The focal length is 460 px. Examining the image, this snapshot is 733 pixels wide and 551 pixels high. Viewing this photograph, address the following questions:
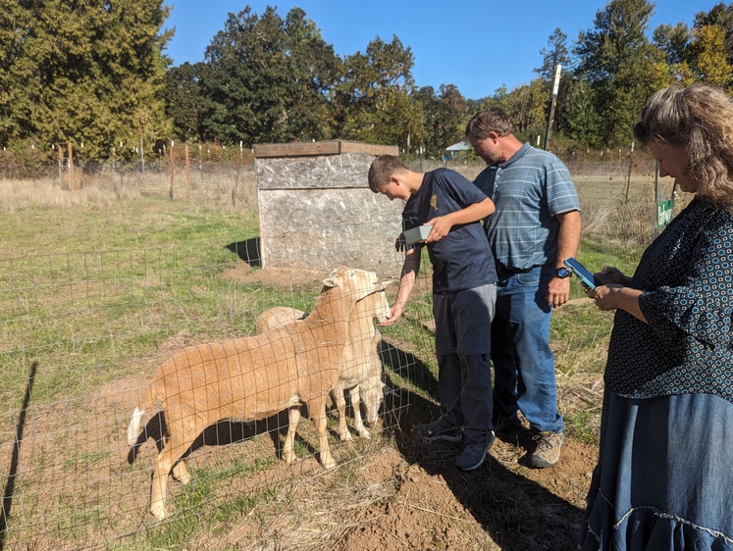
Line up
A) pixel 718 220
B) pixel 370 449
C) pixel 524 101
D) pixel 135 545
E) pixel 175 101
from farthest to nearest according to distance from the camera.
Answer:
1. pixel 175 101
2. pixel 524 101
3. pixel 370 449
4. pixel 135 545
5. pixel 718 220

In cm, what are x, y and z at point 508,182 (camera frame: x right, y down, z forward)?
(103, -67, 334)

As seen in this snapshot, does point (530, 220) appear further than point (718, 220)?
Yes

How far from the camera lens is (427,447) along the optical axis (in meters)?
3.76

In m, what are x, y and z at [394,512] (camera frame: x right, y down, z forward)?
(0.19, 1.58, 3.05)

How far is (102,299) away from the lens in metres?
7.47

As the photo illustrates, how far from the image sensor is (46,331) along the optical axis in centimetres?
608

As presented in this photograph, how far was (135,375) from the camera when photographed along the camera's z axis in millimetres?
4935

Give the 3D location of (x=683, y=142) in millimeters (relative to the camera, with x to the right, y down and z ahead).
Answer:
(1260, -528, 1827)

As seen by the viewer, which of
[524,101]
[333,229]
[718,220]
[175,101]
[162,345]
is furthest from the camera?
[175,101]

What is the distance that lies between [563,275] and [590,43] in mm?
55565

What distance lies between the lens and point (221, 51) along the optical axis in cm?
5142

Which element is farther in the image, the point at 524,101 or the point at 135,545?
the point at 524,101

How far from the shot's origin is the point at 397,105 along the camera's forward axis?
103 feet

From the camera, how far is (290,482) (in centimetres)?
341

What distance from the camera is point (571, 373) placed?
16.5 feet

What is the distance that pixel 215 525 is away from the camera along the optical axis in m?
3.00

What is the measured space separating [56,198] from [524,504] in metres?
19.6

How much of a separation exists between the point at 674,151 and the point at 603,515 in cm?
169

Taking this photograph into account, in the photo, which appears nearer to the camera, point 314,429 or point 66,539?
point 66,539

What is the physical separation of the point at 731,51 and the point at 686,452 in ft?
135

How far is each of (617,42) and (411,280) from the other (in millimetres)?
52557

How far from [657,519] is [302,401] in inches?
94.1
